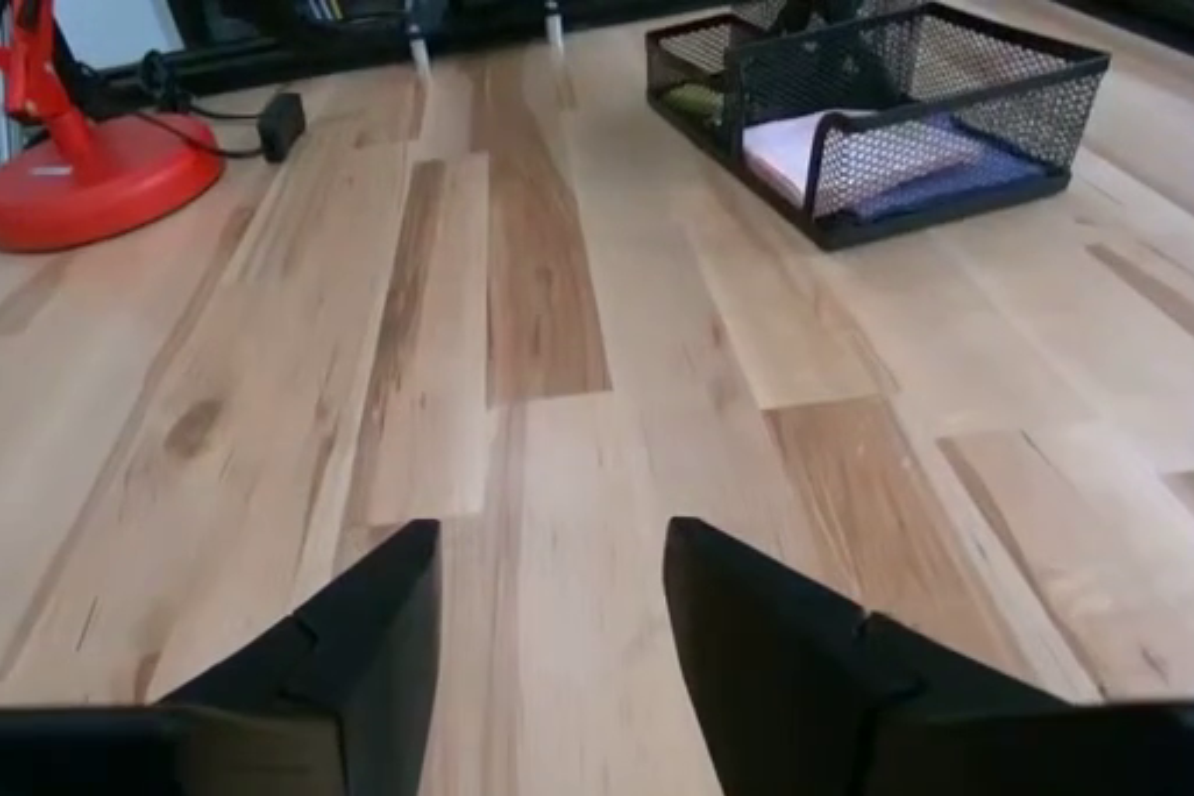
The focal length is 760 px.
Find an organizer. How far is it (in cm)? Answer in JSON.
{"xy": [957, 164], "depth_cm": 30.6}
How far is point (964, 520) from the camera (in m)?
0.196
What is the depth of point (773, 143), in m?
0.340
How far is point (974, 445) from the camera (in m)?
0.214
